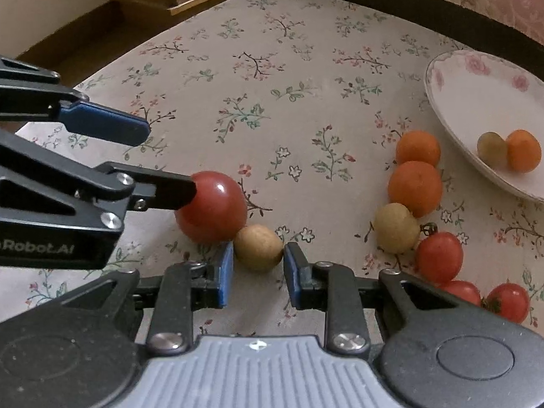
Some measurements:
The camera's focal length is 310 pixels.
Input: To slide the round orange fruit at (x=415, y=183) toward the small brown round fruit at (x=257, y=245), which way should I push it, left or right, from the camera's view?
Output: left
Input: Suppose the round orange fruit at (x=415, y=183) stays put and the small brown round fruit at (x=257, y=245) gets nudged toward it. Seen from the camera, does the small brown round fruit at (x=257, y=245) slide left or right?
Output: right
